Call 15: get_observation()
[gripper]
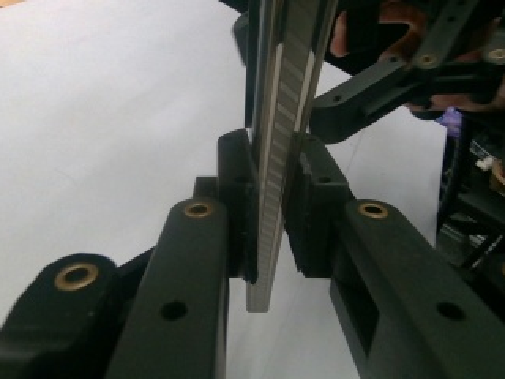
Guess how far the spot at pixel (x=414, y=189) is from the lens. 15.2 in
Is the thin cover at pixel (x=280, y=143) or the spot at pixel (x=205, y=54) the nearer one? The thin cover at pixel (x=280, y=143)
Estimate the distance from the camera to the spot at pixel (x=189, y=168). 11.8 in
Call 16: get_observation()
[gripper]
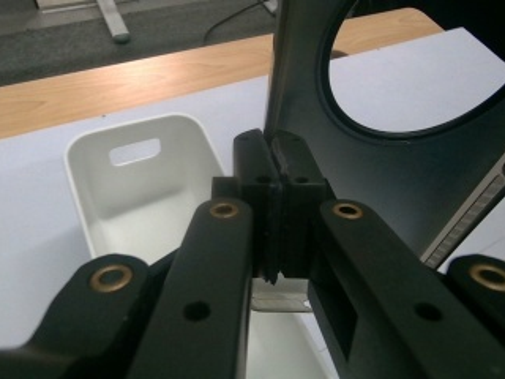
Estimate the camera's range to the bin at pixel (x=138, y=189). 11.7 in
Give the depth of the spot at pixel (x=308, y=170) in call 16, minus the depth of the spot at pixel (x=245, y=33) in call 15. -3.0 in
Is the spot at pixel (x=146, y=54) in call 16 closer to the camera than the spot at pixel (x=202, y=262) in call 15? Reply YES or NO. NO
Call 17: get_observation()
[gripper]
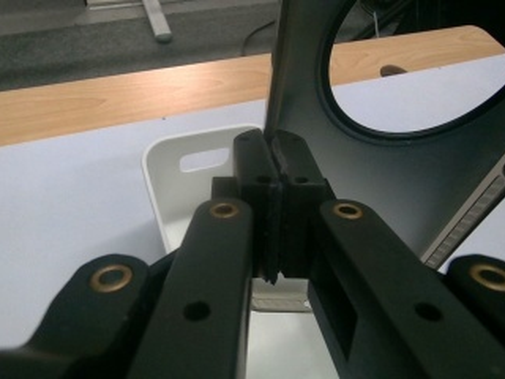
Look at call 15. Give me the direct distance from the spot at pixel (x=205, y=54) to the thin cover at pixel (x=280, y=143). 14.0 in
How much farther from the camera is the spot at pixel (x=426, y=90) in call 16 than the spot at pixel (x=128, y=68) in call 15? 4.9 in
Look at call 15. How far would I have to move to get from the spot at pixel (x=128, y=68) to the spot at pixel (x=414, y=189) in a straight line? 13.2 in
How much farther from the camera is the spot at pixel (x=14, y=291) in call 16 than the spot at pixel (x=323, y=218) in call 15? 6.6 in
